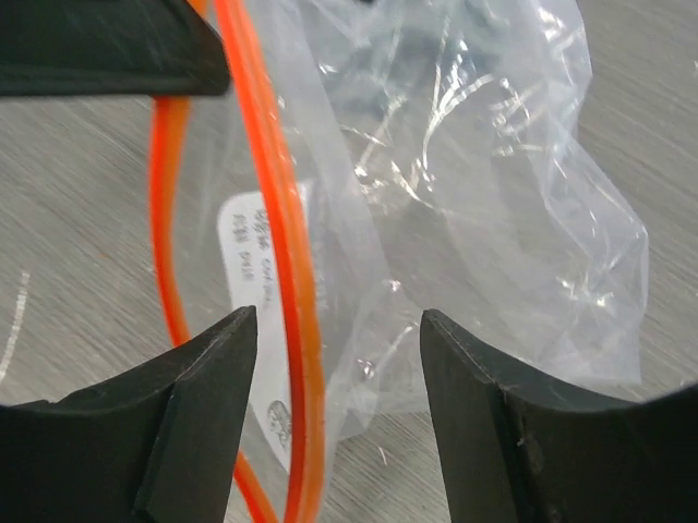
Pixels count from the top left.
Which is closer: the surface at (462, 129), the surface at (503, 338)?
(A) the surface at (503, 338)
(B) the surface at (462, 129)
(A)

The surface at (91, 128) vs the surface at (395, 393): is the first one farther from the camera?
(A) Yes
(B) No
(A)

Tell me the distance between the camera and the surface at (194, 373).
(A) 0.090 meters
(B) 0.129 meters
(A)

What distance separates the surface at (329, 60) from the camera?
(A) 0.326 meters
(B) 0.535 meters
(C) 0.198 meters
(A)

What's the length of the vector from the surface at (91, 128) to the surface at (194, 373)?
(A) 0.280 meters
(B) 0.081 meters
(C) 0.150 meters
(A)

What is the distance between the camera and the surface at (353, 349)?
(A) 0.255 meters
(B) 0.130 meters
(A)

